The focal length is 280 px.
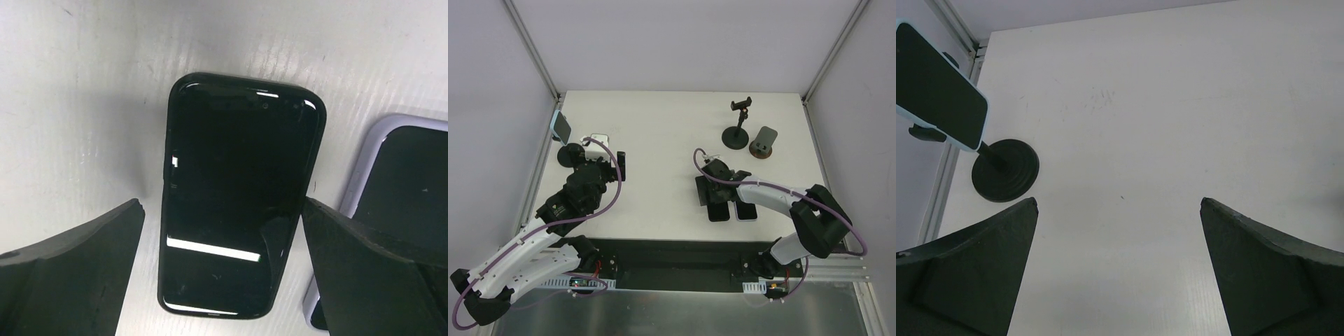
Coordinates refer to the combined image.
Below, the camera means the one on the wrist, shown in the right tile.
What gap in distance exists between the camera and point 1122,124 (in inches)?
18.84

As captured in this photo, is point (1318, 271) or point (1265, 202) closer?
point (1318, 271)

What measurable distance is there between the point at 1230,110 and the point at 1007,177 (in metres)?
0.387

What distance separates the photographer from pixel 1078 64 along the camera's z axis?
555mm

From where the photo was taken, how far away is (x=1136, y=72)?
1.730 ft

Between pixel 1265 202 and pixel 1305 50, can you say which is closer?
pixel 1265 202

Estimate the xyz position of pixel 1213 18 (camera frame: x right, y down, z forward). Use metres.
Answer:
(0.192, -0.320, 0.566)

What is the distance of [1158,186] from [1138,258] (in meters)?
0.111

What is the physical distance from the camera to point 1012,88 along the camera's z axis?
550mm

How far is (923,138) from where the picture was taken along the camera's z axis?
0.272 metres

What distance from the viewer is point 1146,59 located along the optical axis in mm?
539

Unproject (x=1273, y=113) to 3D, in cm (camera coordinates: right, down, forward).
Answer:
(25.1, -9.7, 45.2)

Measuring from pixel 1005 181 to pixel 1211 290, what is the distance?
34.2 centimetres

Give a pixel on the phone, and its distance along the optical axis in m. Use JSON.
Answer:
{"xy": [939, 87], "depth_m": 0.272}

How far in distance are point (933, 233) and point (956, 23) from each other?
0.458 meters

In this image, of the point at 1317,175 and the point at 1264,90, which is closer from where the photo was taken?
the point at 1317,175

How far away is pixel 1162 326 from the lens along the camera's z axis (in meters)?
0.339

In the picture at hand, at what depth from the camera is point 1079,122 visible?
0.491 metres
